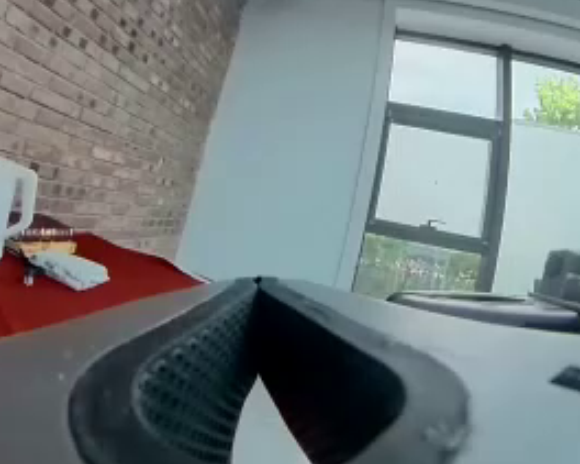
Behind the point at [9, 20], at a greater camera distance, sits the point at [203, 49], by 1.13 m.
Behind the point at [80, 251], at a greater camera distance, sits the point at [326, 163], by 1.06 m.
The point at [504, 221] lies at roughly 2.29 m from the camera.
The distance separating the point at [203, 49] and the point at [80, 251] is roughly 1.37 m.
